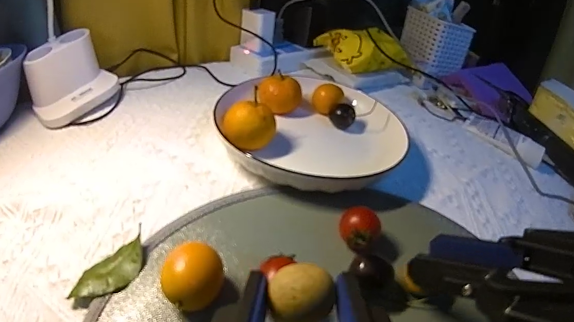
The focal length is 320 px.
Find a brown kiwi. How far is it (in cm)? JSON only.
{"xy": [301, 292], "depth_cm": 10.9}
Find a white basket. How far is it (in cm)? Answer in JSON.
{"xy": [437, 39], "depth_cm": 42.6}
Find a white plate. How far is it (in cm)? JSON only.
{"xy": [353, 159], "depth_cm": 27.8}
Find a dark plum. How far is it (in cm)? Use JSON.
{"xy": [370, 270], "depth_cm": 17.4}
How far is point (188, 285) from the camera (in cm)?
14.3
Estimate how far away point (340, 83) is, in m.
0.39
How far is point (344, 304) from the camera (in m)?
0.10
